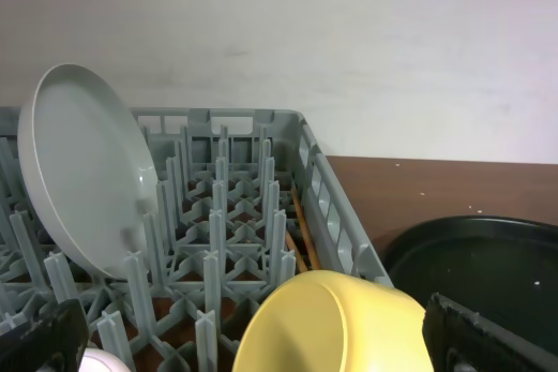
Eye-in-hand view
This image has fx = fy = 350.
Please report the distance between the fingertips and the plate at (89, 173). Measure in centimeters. 26.4
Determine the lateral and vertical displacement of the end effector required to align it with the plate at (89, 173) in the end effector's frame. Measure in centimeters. left by 14.9, down by 4.7
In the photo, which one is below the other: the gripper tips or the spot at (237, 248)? the gripper tips
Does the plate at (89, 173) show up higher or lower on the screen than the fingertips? higher
